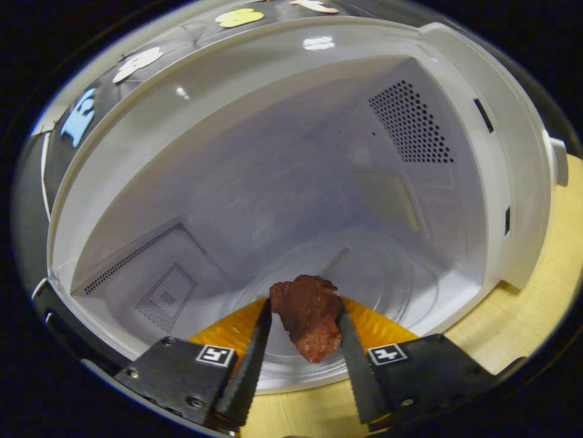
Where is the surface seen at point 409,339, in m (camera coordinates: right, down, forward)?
(0.056, 0.065, 0.063)

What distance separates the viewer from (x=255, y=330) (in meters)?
0.089

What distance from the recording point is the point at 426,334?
0.307 ft

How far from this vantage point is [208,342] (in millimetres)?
69

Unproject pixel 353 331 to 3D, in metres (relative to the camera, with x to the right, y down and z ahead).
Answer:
(0.032, 0.068, 0.083)

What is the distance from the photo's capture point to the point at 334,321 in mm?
104

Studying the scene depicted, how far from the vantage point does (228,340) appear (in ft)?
0.244

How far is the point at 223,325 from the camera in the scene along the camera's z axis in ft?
0.293

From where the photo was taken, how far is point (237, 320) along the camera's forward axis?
0.322ft

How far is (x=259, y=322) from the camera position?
3.92 inches

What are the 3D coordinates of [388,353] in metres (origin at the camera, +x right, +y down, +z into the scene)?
(0.039, 0.061, 0.053)

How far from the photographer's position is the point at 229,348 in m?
0.067
